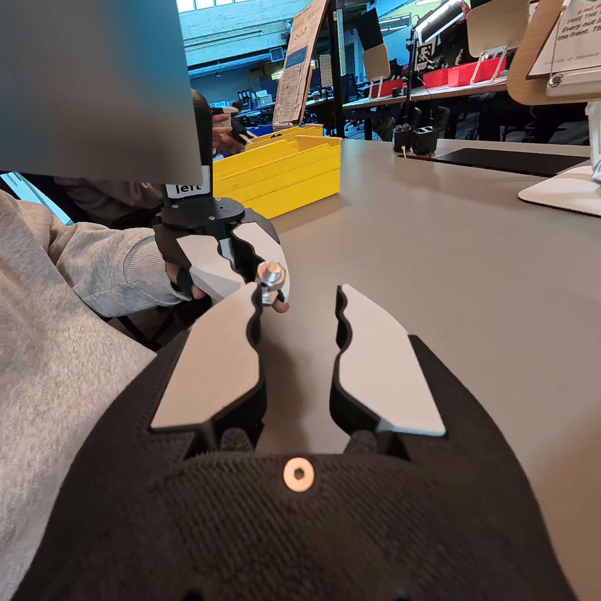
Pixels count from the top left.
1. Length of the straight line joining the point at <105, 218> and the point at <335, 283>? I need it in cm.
Between the point at <105, 218> and the point at <335, 283>, the distance is 102.2 cm.
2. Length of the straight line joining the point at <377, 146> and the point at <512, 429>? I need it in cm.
Between the point at <377, 146> and the point at <512, 429>, the distance is 92.7 cm.
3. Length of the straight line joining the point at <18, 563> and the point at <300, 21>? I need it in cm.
Between the point at <18, 563> and the point at <300, 21>, the distance is 171.1 cm.
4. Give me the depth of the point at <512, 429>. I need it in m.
The point at <512, 429> lies at roughly 0.160 m from the camera.
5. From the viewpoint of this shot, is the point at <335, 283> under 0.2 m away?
No.
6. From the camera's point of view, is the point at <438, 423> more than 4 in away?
No.
